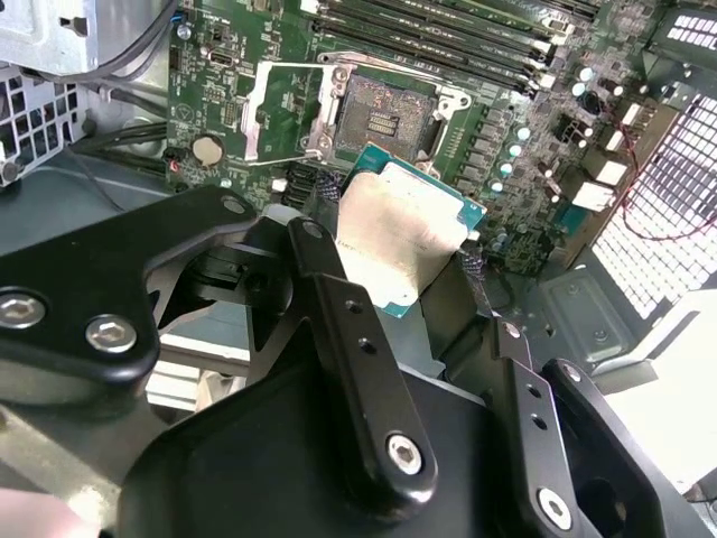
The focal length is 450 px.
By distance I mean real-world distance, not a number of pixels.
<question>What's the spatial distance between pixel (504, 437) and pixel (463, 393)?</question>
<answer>13 millimetres</answer>
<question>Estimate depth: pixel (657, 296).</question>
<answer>247 millimetres</answer>
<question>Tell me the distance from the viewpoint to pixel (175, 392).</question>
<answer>428 millimetres</answer>
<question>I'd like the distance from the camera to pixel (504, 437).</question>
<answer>81 millimetres</answer>
